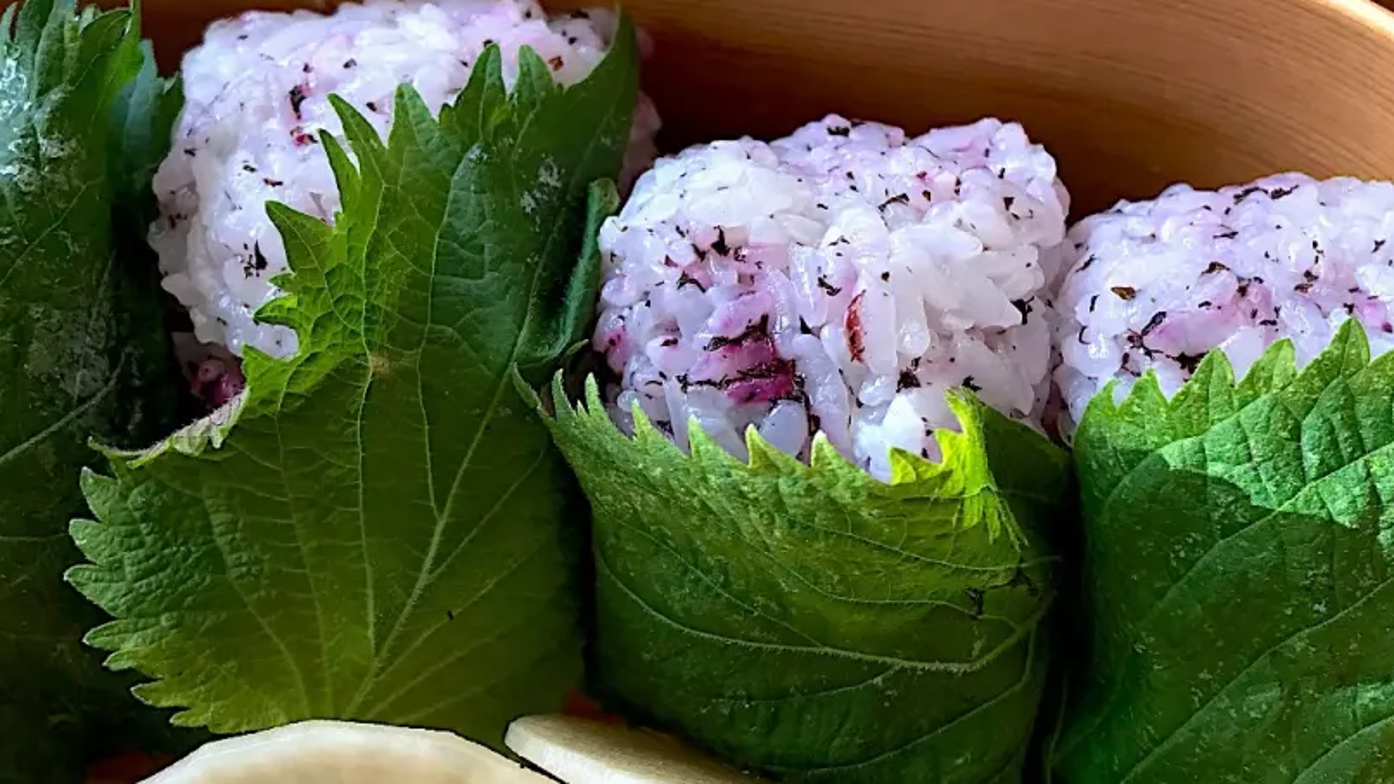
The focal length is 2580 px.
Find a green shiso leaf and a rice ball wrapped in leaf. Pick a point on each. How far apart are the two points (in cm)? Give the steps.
Green shiso leaf: at (384, 435), depth: about 24.9 cm
Rice ball wrapped in leaf: at (836, 464), depth: about 22.7 cm
Difference in the image plane: about 4.2 cm
Depth difference = 24.9 - 22.7 = 2.2 cm
Straight-line distance = sqrt(difference in the image plane^2 + depth difference^2) = sqrt(4.2^2 + 2.2^2) = 4.7 cm
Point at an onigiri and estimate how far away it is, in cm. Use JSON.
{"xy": [286, 123], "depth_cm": 26.0}
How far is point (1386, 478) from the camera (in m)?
0.23
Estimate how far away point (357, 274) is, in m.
0.24
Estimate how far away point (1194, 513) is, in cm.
23.4
